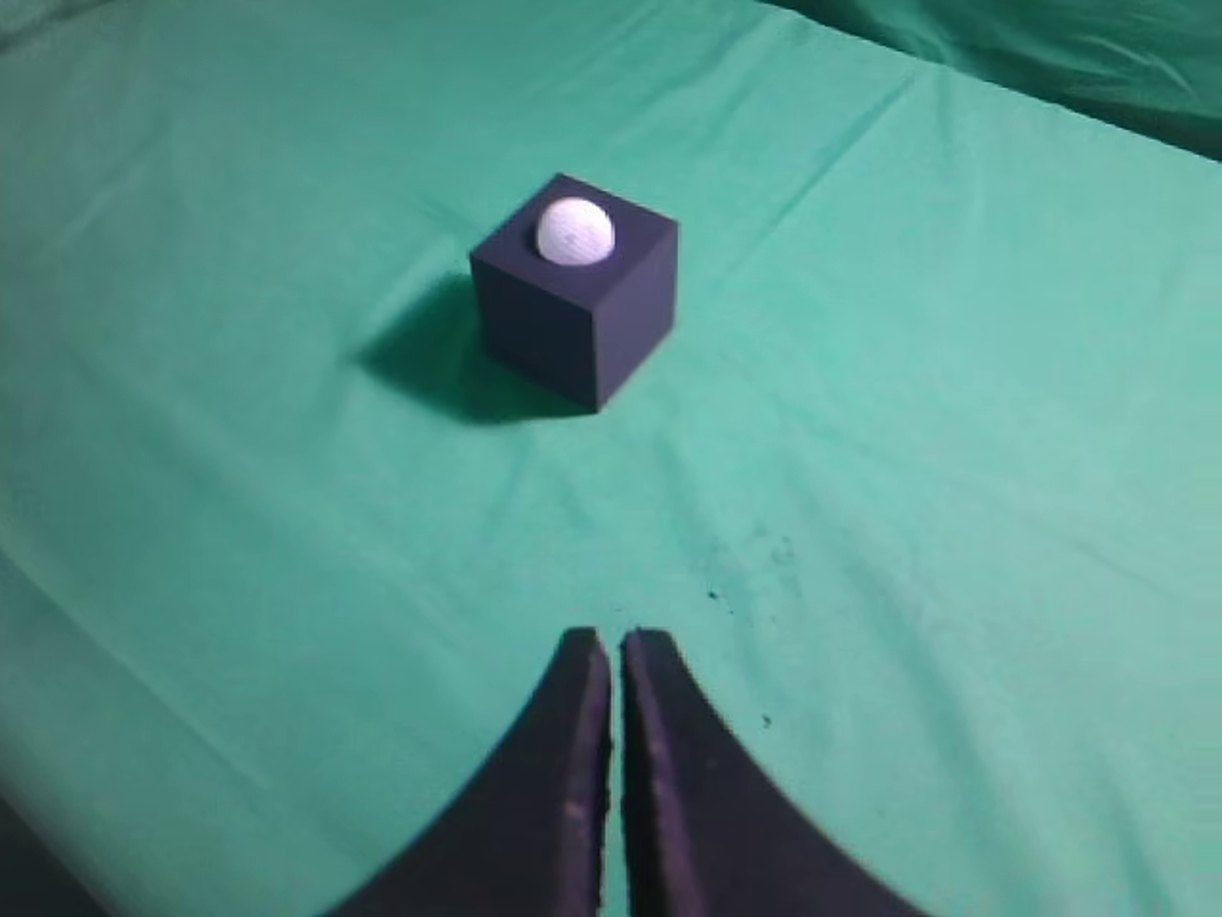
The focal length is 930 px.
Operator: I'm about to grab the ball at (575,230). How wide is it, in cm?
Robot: 4.0 cm
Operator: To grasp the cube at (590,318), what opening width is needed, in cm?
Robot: 11.8 cm
